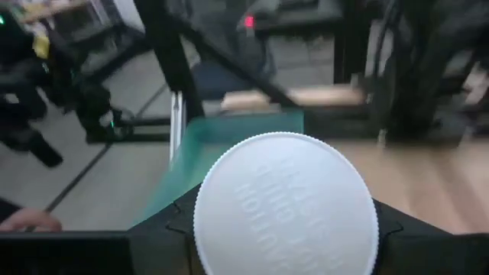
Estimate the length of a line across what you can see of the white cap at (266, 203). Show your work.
Real size ≈ 4.4 cm
Edges: (195, 203), (373, 203)
Apparent size = 373 - 195 = 178 px
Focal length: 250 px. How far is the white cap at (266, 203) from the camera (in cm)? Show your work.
Distance from the camera = focal length * real size / apparent size = 250 * 4.4 / 178 = 6.2 cm
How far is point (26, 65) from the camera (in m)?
0.38
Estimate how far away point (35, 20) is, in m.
2.50
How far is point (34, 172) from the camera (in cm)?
185.9
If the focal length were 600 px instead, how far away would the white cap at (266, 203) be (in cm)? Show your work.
Distance from the camera = focal length * real size / apparent size = 600 * 4.4 / 178 = 14.8 cm
